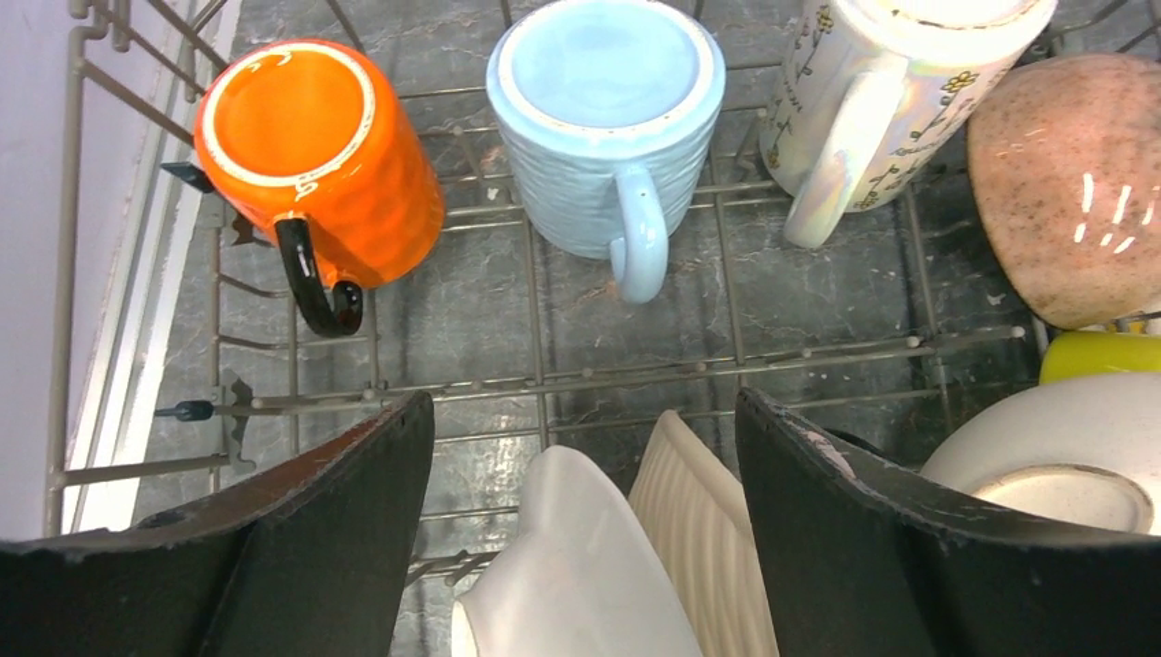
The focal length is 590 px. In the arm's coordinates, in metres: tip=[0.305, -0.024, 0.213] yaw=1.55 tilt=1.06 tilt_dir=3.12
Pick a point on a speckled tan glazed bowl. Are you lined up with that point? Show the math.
Speckled tan glazed bowl: at (1065, 122)
Spot straight below the gripper: (586, 423)
Error right in the image: about 0.199 m
Error up in the image: about 0.117 m
Image right, in the arm's axes = (cos(yaw), sin(yaw)) = (cos(1.55), sin(1.55)) = (0.021, 1.000)
Image up, in the arm's axes = (-sin(yaw), cos(yaw)) = (-1.000, 0.021)
Move = error right * image right + error up * image up = 0.199 * (0.021, 1.000) + 0.117 * (-1.000, 0.021) = (-0.113, 0.201) m
New position = tip + move = (0.305, -0.024) + (-0.113, 0.201) = (0.192, 0.177) m
Length of the move = sqrt((-0.113)^2 + 0.201^2) = 0.231 m
Lined up (within 0.02 m)? 0.231 >= 0.02, so no
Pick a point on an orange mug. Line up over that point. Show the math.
Orange mug: at (308, 149)
Spot straight below the gripper: (586, 423)
Error right in the image: about -0.110 m
Error up in the image: about 0.107 m
Image right, in the arm's axes = (cos(yaw), sin(yaw)) = (cos(1.55), sin(1.55)) = (0.021, 1.000)
Image up, in the arm's axes = (-sin(yaw), cos(yaw)) = (-1.000, 0.021)
Move = error right * image right + error up * image up = -0.110 * (0.021, 1.000) + 0.107 * (-1.000, 0.021) = (-0.109, -0.108) m
New position = tip + move = (0.305, -0.024) + (-0.109, -0.108) = (0.196, -0.132) m
Length of the move = sqrt((-0.109)^2 + (-0.108)^2) = 0.153 m
Lined up before the move (within 0.02 m)? 0.153 >= 0.02, so no
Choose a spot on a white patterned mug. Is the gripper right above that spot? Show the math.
White patterned mug: at (897, 62)
Spot straight below the gripper: (586, 423)
Error right in the image: about 0.117 m
Error up in the image: about 0.127 m
Image right, in the arm's axes = (cos(yaw), sin(yaw)) = (cos(1.55), sin(1.55)) = (0.021, 1.000)
Image up, in the arm's axes = (-sin(yaw), cos(yaw)) = (-1.000, 0.021)
Move = error right * image right + error up * image up = 0.117 * (0.021, 1.000) + 0.127 * (-1.000, 0.021) = (-0.125, 0.120) m
New position = tip + move = (0.305, -0.024) + (-0.125, 0.120) = (0.180, 0.096) m
Length of the move = sqrt((-0.125)^2 + 0.120^2) = 0.173 m
Lined up (within 0.02 m)? 0.173 >= 0.02, so no
